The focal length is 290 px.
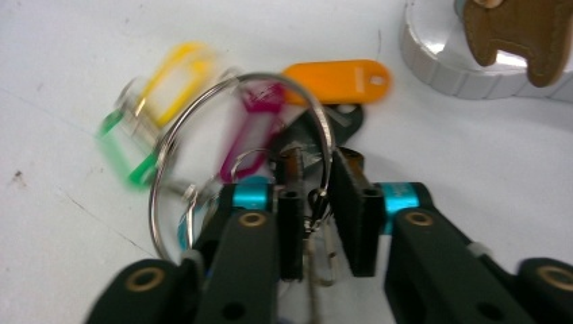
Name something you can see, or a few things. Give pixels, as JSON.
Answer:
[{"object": "large thin steel ring", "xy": [169, 162]}]

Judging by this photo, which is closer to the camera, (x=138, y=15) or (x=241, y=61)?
(x=241, y=61)

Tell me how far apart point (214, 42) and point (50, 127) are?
0.363 feet

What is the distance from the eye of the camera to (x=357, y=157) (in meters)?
0.095

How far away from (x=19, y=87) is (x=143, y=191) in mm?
131

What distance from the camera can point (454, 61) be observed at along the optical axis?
10.5 centimetres

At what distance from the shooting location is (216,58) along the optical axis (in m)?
0.150

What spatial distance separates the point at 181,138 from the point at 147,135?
20mm

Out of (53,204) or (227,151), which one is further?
(53,204)

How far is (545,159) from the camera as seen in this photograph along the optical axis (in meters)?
0.101

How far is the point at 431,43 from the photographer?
0.109m

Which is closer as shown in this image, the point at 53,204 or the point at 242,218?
the point at 242,218

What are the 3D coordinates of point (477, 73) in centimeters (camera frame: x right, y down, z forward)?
(6.6, -3.1, 10.1)

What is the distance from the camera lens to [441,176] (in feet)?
0.356

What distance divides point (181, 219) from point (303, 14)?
11.1cm

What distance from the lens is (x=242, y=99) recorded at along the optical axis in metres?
0.136

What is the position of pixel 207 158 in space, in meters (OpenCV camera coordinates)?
(-0.037, -0.001, 0.136)

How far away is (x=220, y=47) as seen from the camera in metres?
0.151
